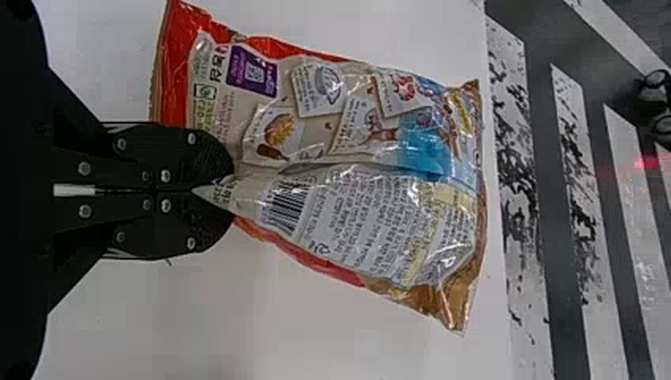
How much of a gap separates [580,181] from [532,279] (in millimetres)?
944

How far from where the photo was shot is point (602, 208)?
7.509ft

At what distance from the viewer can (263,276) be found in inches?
10.59

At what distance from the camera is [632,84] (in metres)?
3.268

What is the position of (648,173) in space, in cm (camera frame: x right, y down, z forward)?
(261.3, -12.9, 289.9)

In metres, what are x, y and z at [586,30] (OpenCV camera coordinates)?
(2.147, -1.381, 2.980)

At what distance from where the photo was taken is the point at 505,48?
7.011 feet

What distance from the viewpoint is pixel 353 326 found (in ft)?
0.977

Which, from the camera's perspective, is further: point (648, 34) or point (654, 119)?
point (648, 34)

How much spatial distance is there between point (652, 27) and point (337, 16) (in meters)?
5.625

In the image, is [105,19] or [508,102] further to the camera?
[508,102]

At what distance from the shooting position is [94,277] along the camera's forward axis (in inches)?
8.41

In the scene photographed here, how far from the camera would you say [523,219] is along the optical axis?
178.0 cm

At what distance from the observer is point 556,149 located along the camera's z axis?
2.161 m

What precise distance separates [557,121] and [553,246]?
2.974 feet

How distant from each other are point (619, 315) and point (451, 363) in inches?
94.36

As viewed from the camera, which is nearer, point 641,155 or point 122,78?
point 122,78
